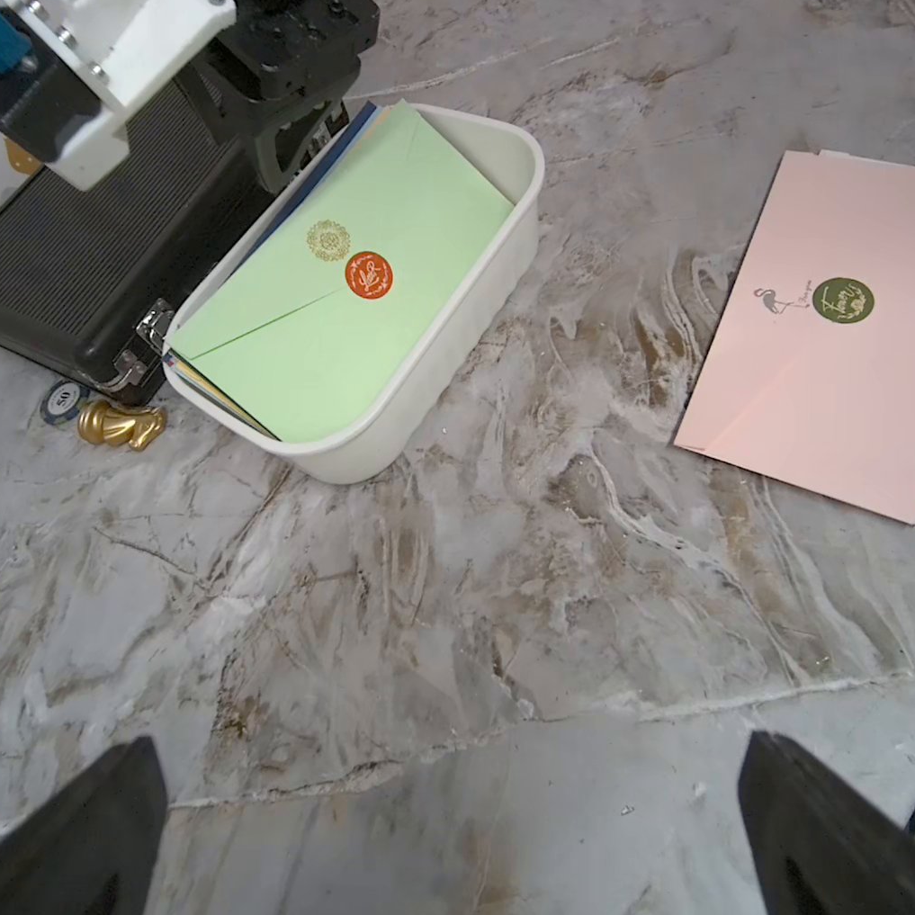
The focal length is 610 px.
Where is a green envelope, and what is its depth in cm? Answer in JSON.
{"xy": [297, 340], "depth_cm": 35.1}
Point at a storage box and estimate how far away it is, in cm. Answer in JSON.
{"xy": [495, 145], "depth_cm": 39.3}
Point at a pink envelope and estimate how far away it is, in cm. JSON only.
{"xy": [813, 408], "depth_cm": 31.4}
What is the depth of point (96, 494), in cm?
39.9
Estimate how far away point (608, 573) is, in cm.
30.0
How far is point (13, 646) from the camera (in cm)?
35.9
